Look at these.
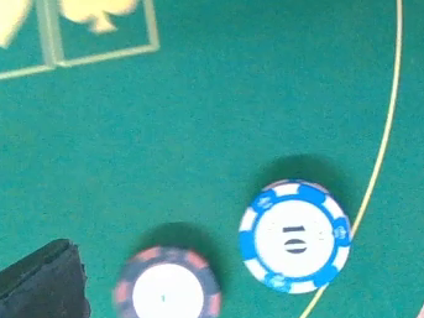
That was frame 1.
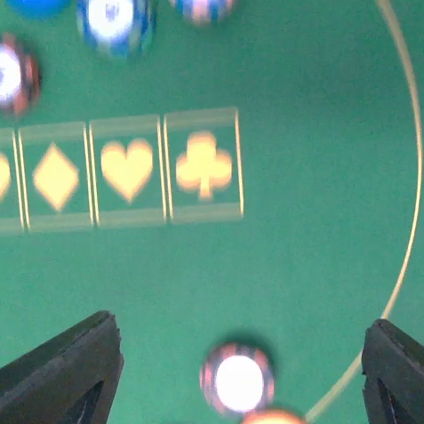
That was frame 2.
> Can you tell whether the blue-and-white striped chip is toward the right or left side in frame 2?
left
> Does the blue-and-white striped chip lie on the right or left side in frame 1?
right
